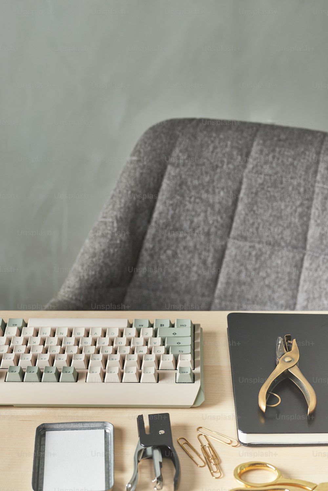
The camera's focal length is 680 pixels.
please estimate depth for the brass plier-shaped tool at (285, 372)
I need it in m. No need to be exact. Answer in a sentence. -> The distance between the lens and the brass plier-shaped tool at (285, 372) is 0.73 m.
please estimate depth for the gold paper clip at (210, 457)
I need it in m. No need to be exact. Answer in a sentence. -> The distance between the lens and the gold paper clip at (210, 457) is 0.66 m.
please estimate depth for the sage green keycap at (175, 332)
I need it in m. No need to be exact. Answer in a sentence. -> The distance between the lens and the sage green keycap at (175, 332) is 0.76 m.
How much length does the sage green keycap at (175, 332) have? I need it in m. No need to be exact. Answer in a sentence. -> Taking its longest dimension, the sage green keycap at (175, 332) measures about 0.04 m.
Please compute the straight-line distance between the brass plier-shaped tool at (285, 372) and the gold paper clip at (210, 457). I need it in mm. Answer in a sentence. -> The distance from the brass plier-shaped tool at (285, 372) to the gold paper clip at (210, 457) is 129 mm.
